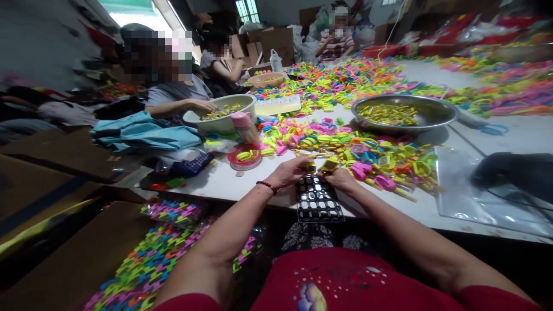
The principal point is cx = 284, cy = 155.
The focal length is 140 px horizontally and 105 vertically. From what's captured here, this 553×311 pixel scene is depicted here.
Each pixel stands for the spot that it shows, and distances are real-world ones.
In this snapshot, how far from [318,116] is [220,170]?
647 mm

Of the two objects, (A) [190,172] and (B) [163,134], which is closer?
(B) [163,134]

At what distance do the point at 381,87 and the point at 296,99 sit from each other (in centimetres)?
60.5

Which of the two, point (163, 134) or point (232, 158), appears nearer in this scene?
point (163, 134)

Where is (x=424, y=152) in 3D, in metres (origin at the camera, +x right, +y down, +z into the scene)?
(0.495, -0.014, 0.480)

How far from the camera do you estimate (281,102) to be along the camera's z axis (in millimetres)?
868

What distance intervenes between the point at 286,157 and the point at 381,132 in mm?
404

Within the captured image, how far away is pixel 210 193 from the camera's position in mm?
477

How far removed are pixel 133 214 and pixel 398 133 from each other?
1193 millimetres

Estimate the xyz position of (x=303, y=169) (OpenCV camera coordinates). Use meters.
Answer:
(0.052, 0.056, 0.389)

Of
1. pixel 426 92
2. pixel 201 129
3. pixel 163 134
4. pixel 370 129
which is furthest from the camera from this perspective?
pixel 426 92

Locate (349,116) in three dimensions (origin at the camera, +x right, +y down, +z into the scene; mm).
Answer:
(369, -292, 776)

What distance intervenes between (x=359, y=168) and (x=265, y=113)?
25.60 inches

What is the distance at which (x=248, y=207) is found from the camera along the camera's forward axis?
293mm

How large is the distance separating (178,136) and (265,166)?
31.6 cm

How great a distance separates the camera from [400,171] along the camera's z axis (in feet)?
1.345

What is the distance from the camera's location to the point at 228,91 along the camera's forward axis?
1.353m

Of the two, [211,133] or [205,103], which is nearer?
[211,133]

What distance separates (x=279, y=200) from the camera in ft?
1.407

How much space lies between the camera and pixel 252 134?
0.582 metres

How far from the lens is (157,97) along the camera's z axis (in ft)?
2.272

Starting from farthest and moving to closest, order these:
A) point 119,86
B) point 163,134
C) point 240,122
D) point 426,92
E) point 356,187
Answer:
point 119,86 > point 426,92 > point 240,122 > point 163,134 > point 356,187

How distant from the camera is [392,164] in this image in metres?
0.411
